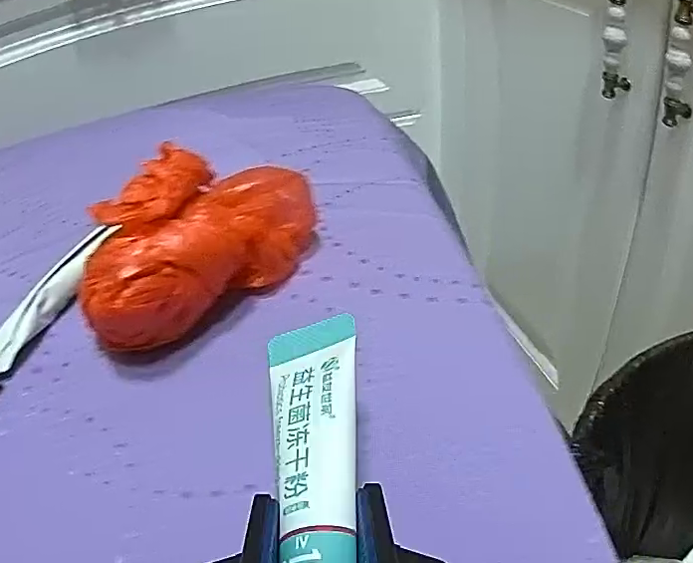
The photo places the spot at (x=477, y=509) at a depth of 142 mm.
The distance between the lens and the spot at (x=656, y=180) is 529 mm.
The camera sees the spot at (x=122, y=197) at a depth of 190 mm.
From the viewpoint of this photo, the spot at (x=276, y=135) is 328 mm away.
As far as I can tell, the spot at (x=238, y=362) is 188 mm from the camera.
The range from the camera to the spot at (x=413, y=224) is 250 mm.
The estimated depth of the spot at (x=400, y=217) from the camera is 255 mm.
